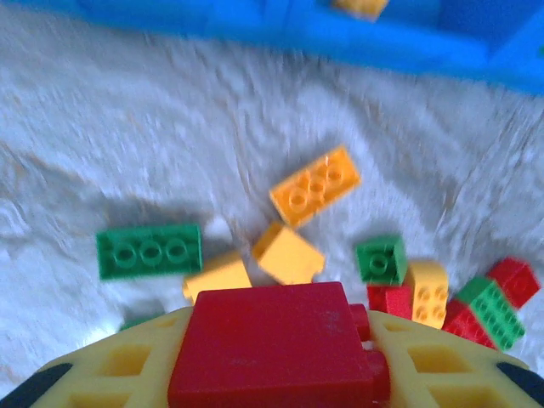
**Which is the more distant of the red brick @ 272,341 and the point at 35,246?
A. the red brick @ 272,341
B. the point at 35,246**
B

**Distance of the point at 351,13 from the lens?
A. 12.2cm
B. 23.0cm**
B

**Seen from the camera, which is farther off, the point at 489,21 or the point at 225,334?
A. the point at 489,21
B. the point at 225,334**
A

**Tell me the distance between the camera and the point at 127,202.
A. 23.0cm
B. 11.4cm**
A

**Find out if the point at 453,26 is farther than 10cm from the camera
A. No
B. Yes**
B

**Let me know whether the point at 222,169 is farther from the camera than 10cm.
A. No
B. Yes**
B

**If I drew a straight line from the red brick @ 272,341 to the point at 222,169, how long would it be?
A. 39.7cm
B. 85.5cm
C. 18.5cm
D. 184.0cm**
C

